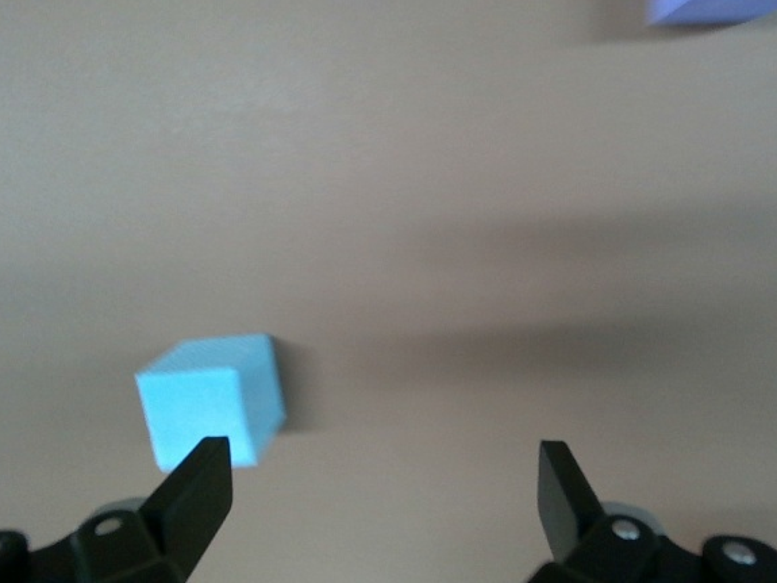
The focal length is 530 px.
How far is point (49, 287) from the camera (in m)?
0.35
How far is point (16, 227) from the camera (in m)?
0.34
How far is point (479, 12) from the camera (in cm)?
30.5
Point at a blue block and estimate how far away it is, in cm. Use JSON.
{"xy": [214, 386], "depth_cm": 29.7}
